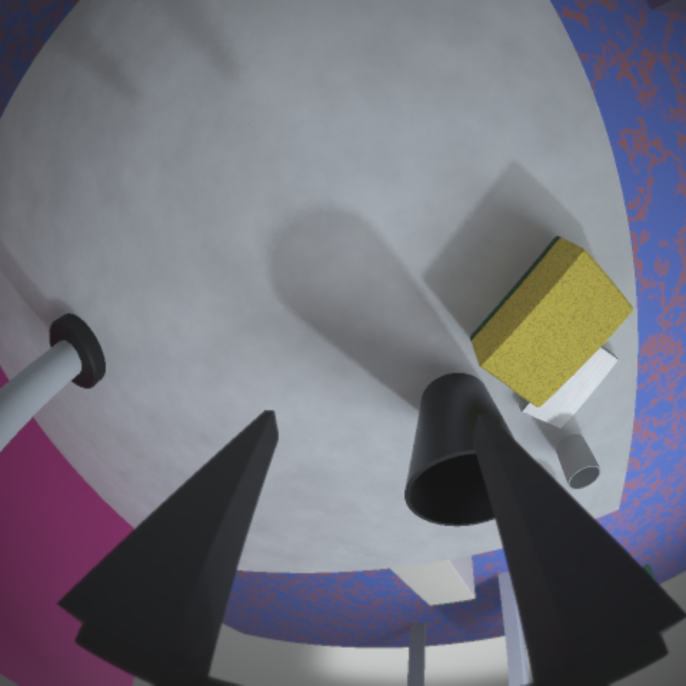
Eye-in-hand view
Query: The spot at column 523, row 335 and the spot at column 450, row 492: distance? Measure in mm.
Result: 125
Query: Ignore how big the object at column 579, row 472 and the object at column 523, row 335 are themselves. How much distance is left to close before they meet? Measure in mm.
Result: 92
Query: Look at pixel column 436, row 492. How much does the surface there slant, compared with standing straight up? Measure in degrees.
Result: 8
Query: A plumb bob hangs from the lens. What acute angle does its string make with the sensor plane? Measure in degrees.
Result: 60
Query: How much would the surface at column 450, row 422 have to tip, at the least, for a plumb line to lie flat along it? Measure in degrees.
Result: 8
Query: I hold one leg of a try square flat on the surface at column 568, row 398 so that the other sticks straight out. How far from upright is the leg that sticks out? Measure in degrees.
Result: 0
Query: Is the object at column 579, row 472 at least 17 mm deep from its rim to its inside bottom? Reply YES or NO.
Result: YES
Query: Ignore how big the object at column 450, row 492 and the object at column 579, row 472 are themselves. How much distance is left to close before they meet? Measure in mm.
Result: 90
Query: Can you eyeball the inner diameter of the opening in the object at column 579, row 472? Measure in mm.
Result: 32
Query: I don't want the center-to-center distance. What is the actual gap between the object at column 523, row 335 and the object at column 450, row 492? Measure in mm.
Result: 17
